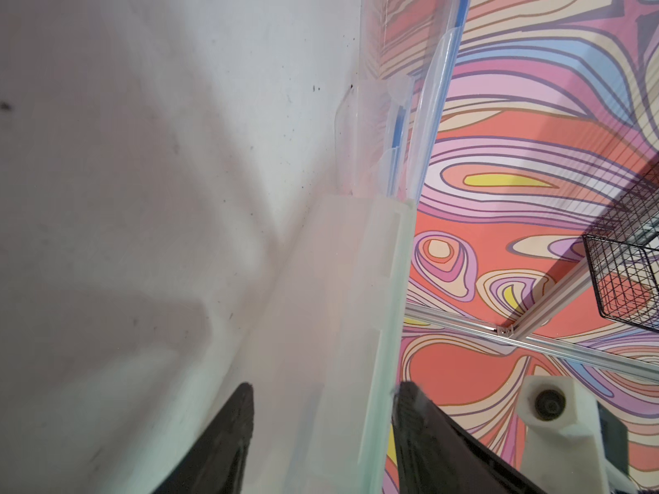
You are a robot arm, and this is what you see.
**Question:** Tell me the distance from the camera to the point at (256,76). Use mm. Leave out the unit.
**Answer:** 106

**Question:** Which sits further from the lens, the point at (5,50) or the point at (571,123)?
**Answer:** point at (571,123)

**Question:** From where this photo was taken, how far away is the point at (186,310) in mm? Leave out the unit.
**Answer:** 92

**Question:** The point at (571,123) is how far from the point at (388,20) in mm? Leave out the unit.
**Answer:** 295

